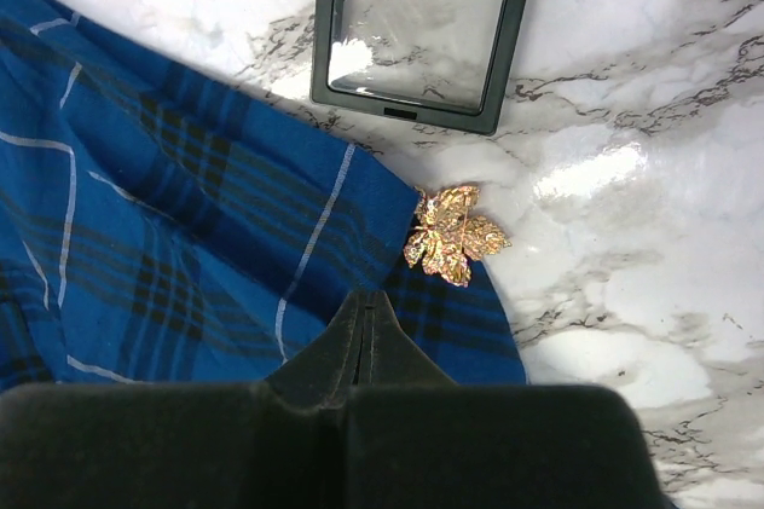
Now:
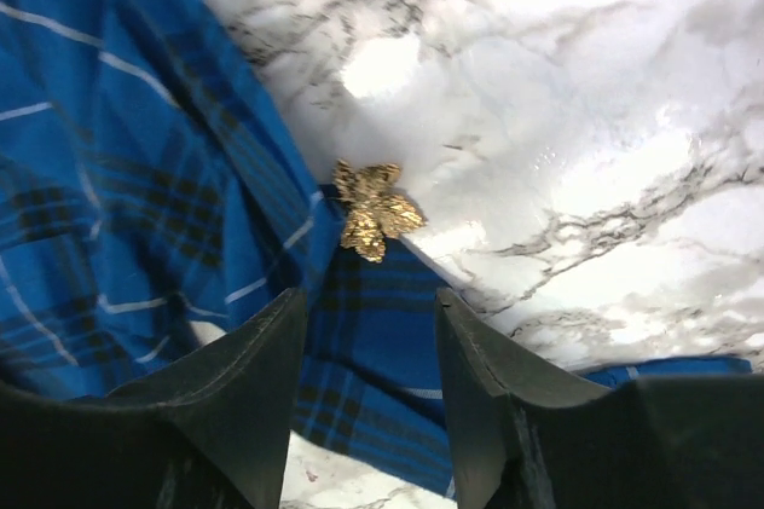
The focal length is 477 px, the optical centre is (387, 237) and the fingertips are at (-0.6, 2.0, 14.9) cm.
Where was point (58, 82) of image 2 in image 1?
[5, 179]
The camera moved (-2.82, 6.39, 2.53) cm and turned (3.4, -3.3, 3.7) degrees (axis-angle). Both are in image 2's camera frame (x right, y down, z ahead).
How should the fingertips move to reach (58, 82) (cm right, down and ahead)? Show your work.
Match in image 1: (5, 179)
Lens distortion: small
Without the rotation = (5, 179) rotated by (-3.4, 3.3, -3.7) degrees = (48, 232)
Disparity in y = 232 - 82 = 150 px
Pixels from centre = 232 - 237 = -5 px
Depth = (focal length * move down - pixels from centre * move ahead) / disparity = (477 * 6.39 - (-5) * 2.53) / 150 = (3048.03 - (-12.65)) / 150 = 3060.68 / 150 = 20.4 cm
Right of the camera ≈ -14.3 cm
Down from the camera ≈ -6.7 cm
Offset = (right, down, depth) - fingertips = (-14.3, -6.7, 20.4) - (-0.6, 2.0, 14.9) = (-13.7, -8.7, 5.5) cm
Between the fingers? no
